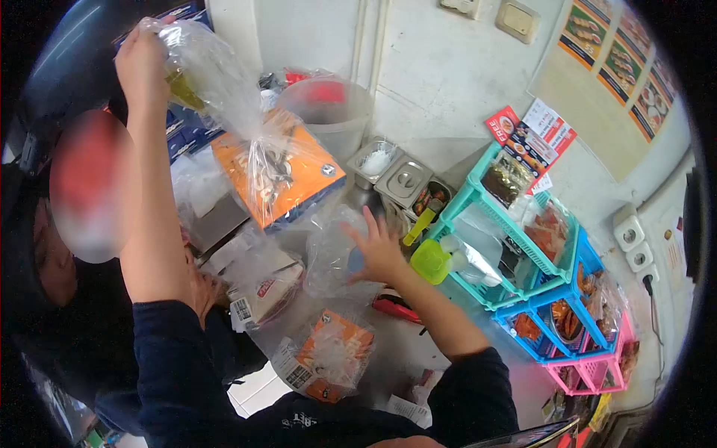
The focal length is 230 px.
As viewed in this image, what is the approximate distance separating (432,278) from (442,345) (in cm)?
20.8

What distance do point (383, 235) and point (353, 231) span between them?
0.067 metres

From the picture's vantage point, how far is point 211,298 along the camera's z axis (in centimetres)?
37.2

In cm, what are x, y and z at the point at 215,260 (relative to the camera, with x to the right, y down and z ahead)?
(-36.9, 9.5, 55.4)

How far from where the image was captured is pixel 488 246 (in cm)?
50.2

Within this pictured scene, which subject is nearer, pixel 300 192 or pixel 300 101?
pixel 300 192

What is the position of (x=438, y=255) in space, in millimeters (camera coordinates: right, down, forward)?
(213, 72, 526)

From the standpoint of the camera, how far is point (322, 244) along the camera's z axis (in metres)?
0.561

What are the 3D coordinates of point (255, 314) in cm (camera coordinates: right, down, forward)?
(-21.7, 20.4, 47.0)

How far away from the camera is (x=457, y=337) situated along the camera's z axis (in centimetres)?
29.5

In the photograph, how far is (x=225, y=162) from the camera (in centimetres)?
35.5

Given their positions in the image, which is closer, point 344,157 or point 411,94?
point 411,94

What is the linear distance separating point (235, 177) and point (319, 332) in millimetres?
322

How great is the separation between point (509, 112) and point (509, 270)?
378mm

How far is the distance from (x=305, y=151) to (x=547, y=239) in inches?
19.76

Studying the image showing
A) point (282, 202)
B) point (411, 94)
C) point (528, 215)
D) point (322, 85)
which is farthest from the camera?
point (322, 85)

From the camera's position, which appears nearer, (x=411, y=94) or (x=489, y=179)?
(x=489, y=179)

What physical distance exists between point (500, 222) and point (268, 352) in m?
0.594

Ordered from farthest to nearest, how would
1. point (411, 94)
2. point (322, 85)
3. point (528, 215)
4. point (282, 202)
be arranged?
point (322, 85) → point (411, 94) → point (528, 215) → point (282, 202)

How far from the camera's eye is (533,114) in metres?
0.309

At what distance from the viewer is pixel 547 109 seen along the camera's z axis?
0.915 ft

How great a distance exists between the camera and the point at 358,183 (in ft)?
2.326

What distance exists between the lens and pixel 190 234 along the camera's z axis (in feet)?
1.893
